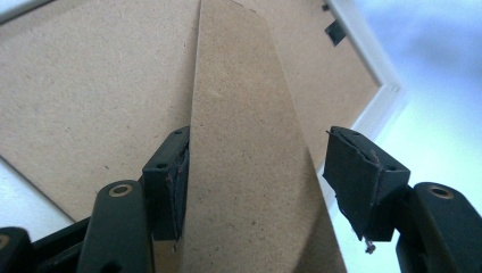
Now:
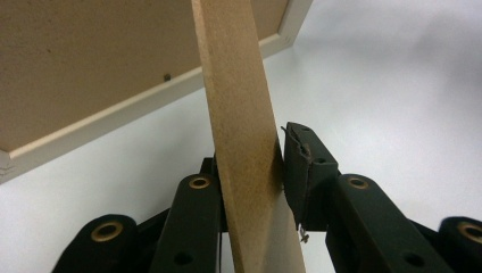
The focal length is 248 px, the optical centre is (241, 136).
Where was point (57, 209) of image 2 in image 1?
hidden
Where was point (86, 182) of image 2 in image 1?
hidden
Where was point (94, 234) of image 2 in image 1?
on the gripper
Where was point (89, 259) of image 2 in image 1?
on the gripper
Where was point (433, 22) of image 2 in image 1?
[436, 27]
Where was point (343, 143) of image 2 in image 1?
hidden
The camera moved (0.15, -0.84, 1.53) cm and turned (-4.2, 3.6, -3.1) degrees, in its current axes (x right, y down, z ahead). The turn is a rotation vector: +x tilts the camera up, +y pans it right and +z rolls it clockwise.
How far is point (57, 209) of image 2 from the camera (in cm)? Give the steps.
In image 1: hidden, so can't triangulate
Estimated depth ≈ 15.8 cm
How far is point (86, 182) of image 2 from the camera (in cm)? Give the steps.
In image 1: hidden, so can't triangulate
Estimated depth ≈ 16.6 cm
